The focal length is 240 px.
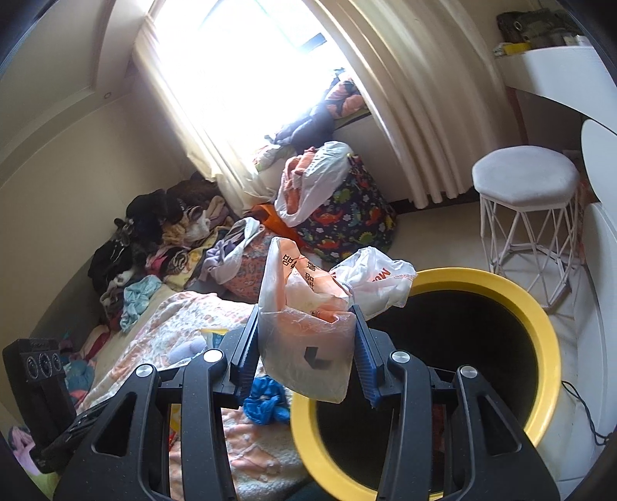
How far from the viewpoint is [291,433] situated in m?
0.22

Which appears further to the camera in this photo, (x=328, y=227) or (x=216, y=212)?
(x=216, y=212)

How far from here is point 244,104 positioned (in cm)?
169.6

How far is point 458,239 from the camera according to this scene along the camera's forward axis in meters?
0.96

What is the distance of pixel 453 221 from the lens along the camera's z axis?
105.6 cm

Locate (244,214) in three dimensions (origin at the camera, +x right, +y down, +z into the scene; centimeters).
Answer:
(-49.4, -30.7, 181.3)

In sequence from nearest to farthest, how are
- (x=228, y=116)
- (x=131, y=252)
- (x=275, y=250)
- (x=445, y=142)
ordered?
(x=275, y=250) → (x=445, y=142) → (x=131, y=252) → (x=228, y=116)

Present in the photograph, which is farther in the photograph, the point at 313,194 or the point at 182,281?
the point at 182,281

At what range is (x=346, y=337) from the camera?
9.3cm

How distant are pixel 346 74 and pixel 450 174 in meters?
0.79

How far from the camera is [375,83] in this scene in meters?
0.82

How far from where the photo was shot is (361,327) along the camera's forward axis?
0.09 m

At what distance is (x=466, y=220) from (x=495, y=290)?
103.3cm

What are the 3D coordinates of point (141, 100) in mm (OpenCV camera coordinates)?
(-1998, -1842, 1881)

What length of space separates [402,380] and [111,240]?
7.876 feet

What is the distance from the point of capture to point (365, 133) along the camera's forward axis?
1.14 metres

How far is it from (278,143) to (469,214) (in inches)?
51.83

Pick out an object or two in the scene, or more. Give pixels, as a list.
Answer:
- bin [540,339]
